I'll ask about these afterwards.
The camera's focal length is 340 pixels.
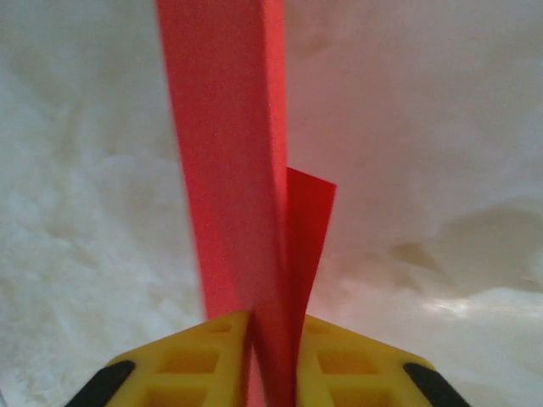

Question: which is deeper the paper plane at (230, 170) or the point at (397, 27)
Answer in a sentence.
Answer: Given the paper plane at (230, 170) and the point at (397, 27), the farther one from the lens is the paper plane at (230, 170).

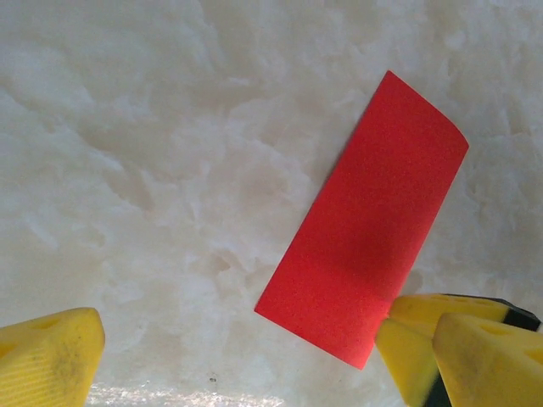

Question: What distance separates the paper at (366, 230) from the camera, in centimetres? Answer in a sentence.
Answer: From the lens, the paper at (366, 230) is about 23.9 centimetres away.

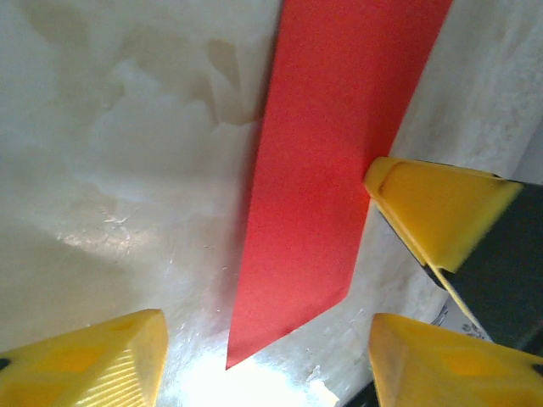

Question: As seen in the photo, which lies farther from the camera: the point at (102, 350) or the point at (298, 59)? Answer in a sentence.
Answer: Measured from the camera, the farther of the point at (102, 350) and the point at (298, 59) is the point at (298, 59).

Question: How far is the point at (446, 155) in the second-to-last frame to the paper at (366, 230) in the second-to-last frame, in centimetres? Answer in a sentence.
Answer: The actual distance between the point at (446, 155) in the second-to-last frame and the paper at (366, 230) in the second-to-last frame is close to 10.2 centimetres.

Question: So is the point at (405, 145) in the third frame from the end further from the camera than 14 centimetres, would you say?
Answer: Nope

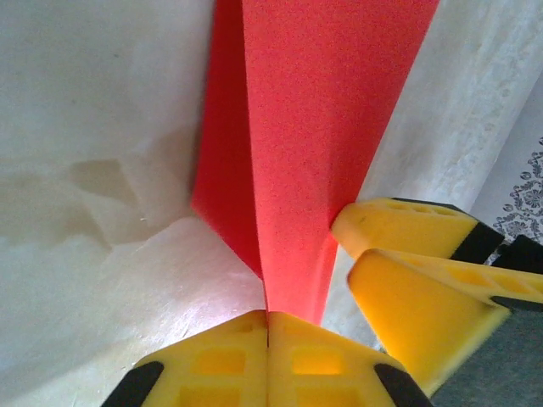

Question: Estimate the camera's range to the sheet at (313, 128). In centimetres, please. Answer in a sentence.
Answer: The sheet at (313, 128) is at a depth of 10.6 centimetres.

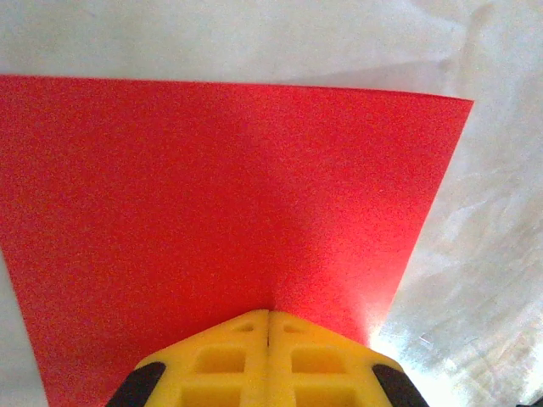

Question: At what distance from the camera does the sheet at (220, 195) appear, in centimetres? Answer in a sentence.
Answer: Measured from the camera, the sheet at (220, 195) is 6.7 centimetres away.

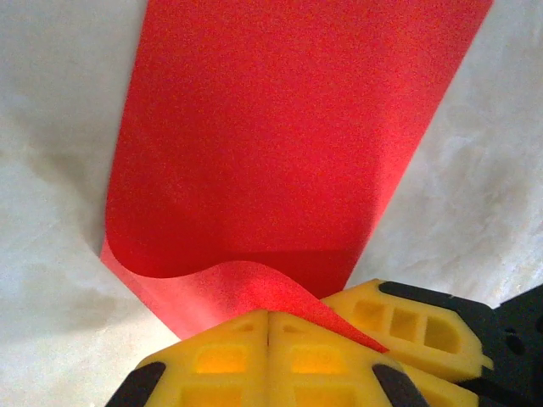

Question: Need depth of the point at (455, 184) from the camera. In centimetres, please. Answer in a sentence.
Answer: From where the picture was taken, the point at (455, 184) is about 16.0 centimetres away.

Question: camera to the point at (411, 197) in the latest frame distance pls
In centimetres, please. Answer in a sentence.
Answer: The point at (411, 197) in the latest frame sits 14.4 centimetres from the camera.

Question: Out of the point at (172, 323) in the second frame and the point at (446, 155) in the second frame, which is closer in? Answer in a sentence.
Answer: Looking at the point at (172, 323) in the second frame and the point at (446, 155) in the second frame, what sits nearer the lens is the point at (172, 323) in the second frame.

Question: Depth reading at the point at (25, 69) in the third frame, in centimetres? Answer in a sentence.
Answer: The point at (25, 69) in the third frame lies at roughly 5.8 centimetres from the camera.

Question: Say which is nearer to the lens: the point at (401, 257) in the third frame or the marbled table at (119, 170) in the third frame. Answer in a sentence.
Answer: Checking the point at (401, 257) in the third frame against the marbled table at (119, 170) in the third frame, the one with less depth is the marbled table at (119, 170) in the third frame.

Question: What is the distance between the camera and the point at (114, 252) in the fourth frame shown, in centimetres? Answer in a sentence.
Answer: The range from the camera to the point at (114, 252) in the fourth frame shown is 7.3 centimetres.

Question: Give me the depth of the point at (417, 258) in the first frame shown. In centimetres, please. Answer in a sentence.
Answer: The point at (417, 258) in the first frame shown has a depth from the camera of 10.3 centimetres.

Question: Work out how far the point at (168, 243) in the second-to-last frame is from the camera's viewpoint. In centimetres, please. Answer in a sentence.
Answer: The distance from the camera to the point at (168, 243) in the second-to-last frame comes out to 6.7 centimetres.

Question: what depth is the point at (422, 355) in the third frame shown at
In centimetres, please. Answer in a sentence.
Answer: The depth of the point at (422, 355) in the third frame shown is 6.7 centimetres.

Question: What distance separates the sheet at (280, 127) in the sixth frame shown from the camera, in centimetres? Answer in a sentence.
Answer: In camera coordinates, the sheet at (280, 127) in the sixth frame shown has a depth of 9.2 centimetres.

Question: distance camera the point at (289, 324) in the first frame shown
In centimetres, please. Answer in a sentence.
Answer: Looking through the camera, the point at (289, 324) in the first frame shown is about 7.9 centimetres away.

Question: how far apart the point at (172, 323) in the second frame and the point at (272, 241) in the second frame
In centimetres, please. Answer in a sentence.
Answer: The straight-line distance between the point at (172, 323) in the second frame and the point at (272, 241) in the second frame is 7.5 centimetres.

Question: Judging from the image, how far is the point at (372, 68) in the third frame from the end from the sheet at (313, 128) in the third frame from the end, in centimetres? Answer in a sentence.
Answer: The distance of the point at (372, 68) in the third frame from the end from the sheet at (313, 128) in the third frame from the end is about 3.5 centimetres.

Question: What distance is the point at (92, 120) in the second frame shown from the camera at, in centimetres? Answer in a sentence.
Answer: The point at (92, 120) in the second frame shown is at a depth of 16.5 centimetres.

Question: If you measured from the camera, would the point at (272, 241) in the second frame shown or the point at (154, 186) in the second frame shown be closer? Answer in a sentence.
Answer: Of the point at (272, 241) in the second frame shown and the point at (154, 186) in the second frame shown, the camera is closer to the point at (154, 186) in the second frame shown.

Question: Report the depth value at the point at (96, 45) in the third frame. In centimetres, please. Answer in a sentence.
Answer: From the look of it, the point at (96, 45) in the third frame is 6.4 centimetres from the camera.

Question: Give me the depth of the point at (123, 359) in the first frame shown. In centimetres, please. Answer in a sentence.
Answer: Measured from the camera, the point at (123, 359) in the first frame shown is 6.5 centimetres away.

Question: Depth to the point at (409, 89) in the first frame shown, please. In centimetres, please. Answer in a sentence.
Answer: Looking through the camera, the point at (409, 89) in the first frame shown is about 9.0 centimetres away.

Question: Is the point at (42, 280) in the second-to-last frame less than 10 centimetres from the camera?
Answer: Yep

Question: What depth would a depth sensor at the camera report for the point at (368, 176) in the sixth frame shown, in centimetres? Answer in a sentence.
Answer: The picture puts the point at (368, 176) in the sixth frame shown at a depth of 11.9 centimetres.

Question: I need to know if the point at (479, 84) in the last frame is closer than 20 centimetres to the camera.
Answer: Yep

